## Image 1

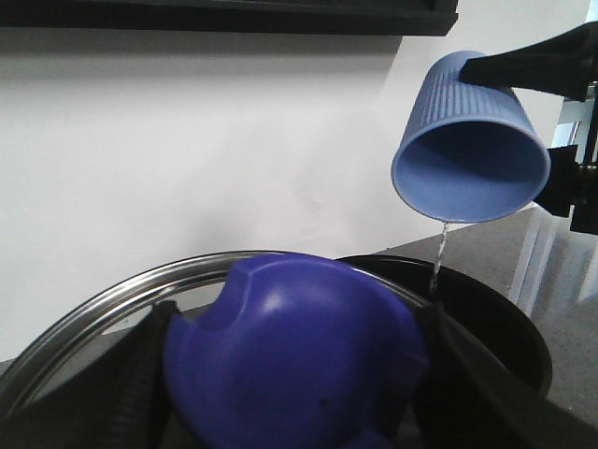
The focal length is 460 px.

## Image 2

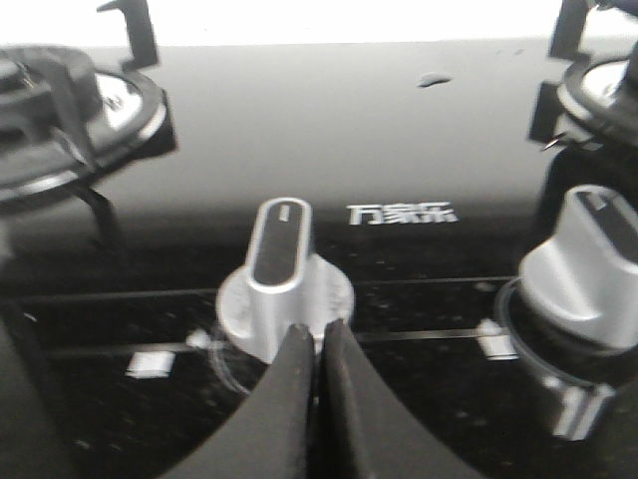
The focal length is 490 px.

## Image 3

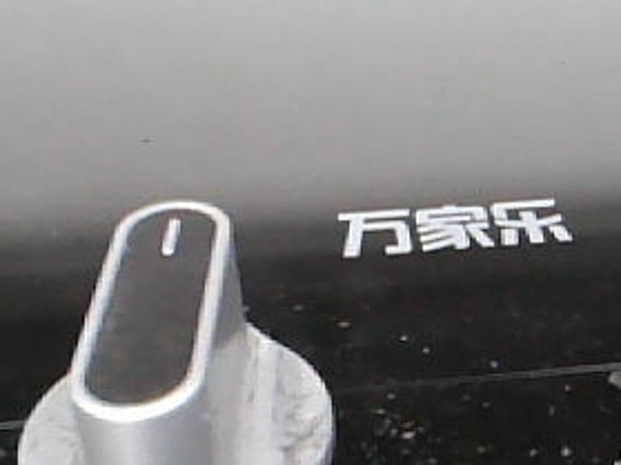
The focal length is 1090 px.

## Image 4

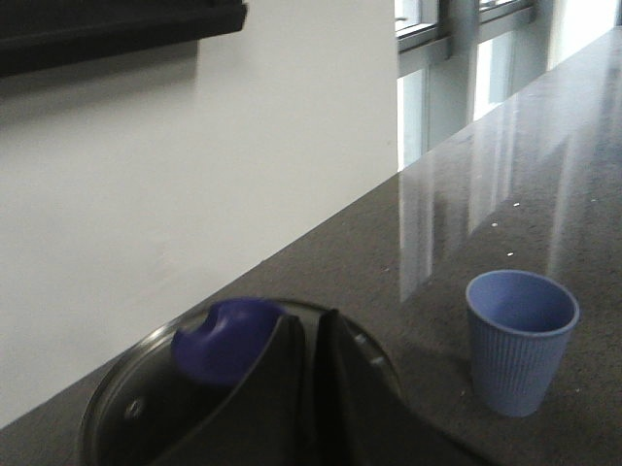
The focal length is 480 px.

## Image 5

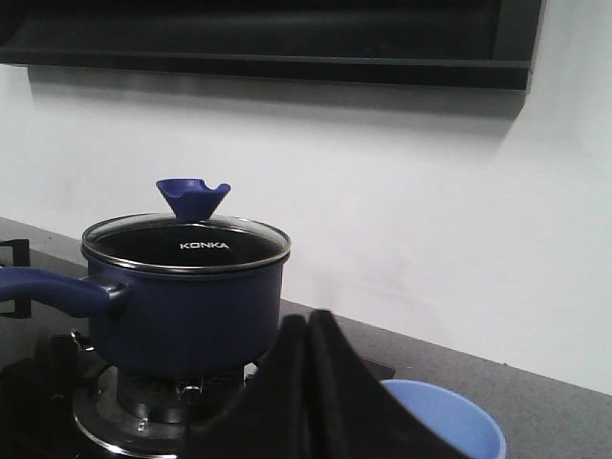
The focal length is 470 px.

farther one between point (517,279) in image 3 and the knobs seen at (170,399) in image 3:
Point (517,279) in image 3.
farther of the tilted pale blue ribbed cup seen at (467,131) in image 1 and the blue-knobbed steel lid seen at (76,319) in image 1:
The tilted pale blue ribbed cup.
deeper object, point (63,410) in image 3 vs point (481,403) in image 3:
Point (481,403) in image 3.
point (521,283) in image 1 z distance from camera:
24.6 in.
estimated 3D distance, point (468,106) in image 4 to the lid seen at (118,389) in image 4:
62.0 in.
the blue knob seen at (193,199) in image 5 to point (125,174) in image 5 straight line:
19.3 in.
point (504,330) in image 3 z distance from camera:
8.0 in.
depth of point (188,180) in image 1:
18.5 in.
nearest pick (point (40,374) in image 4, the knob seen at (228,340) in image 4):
The knob seen at (228,340) in image 4.
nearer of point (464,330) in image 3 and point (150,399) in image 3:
Point (150,399) in image 3.
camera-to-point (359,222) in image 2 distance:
9.0 in.
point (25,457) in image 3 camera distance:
6.1 in.
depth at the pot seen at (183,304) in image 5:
13.1 in.
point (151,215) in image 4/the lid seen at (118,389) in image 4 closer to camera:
The lid seen at (118,389) in image 4.
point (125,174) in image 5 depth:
32.0 in.
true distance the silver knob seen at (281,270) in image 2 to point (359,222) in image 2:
4.0 in.
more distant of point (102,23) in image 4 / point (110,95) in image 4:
Point (110,95) in image 4.
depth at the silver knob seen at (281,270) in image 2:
5.3 in.
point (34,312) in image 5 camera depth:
22.8 in.
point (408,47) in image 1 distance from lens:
21.8 in.
